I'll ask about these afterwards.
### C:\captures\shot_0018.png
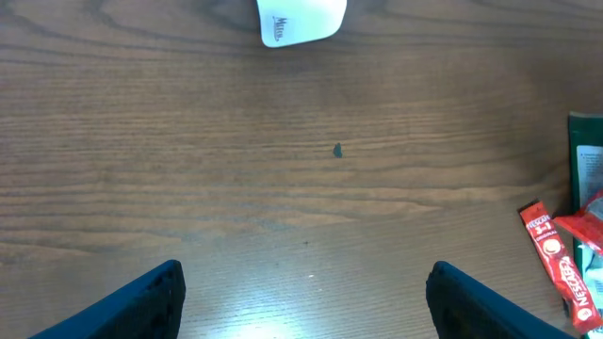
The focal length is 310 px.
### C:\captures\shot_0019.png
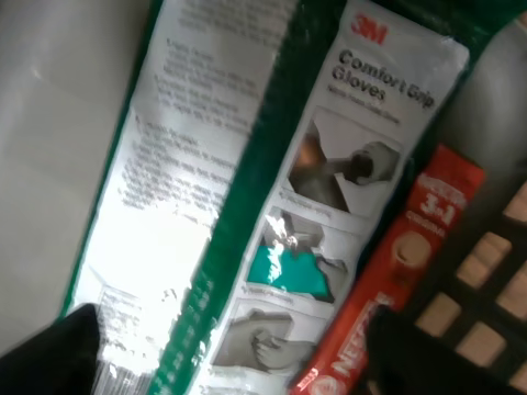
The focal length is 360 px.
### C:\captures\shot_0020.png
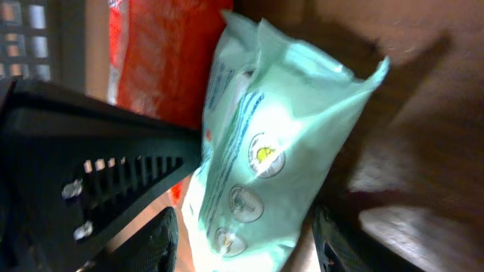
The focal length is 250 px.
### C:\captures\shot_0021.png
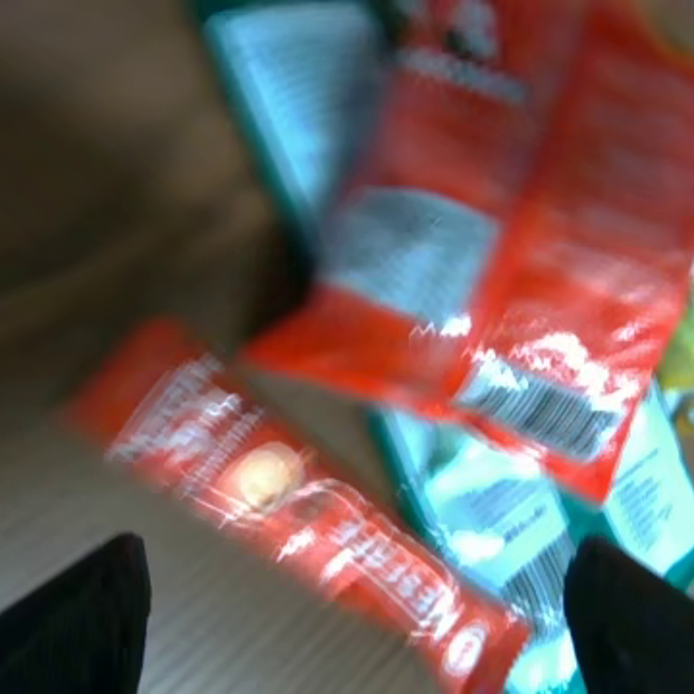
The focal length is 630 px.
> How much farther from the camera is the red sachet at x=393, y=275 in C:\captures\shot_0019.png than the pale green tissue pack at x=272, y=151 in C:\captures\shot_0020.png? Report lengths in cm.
10.3
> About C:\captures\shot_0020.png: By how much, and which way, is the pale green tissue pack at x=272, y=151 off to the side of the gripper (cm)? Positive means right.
1.0
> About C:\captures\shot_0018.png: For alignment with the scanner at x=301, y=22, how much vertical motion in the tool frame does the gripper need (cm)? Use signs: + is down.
-7.1
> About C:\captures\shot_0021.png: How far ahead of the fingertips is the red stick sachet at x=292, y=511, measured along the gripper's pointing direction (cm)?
6.1
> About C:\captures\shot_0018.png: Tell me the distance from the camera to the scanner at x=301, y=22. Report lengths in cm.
30.5
